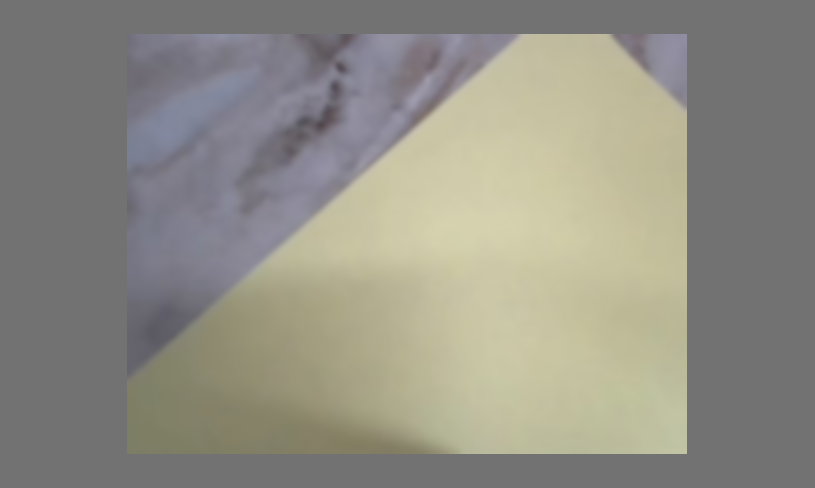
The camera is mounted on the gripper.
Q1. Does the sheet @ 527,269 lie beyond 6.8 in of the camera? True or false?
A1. False

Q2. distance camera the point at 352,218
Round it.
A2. About 4 in

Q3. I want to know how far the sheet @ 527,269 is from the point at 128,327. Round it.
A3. About 3 in

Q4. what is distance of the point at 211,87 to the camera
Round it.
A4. About 3 in

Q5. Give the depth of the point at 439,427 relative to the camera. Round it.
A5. About 4 in

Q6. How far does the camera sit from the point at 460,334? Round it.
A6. About 4 in

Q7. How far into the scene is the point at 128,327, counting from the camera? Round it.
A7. About 3 in

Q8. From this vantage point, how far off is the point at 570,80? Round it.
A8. About 4 in

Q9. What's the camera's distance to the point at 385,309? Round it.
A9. About 4 in

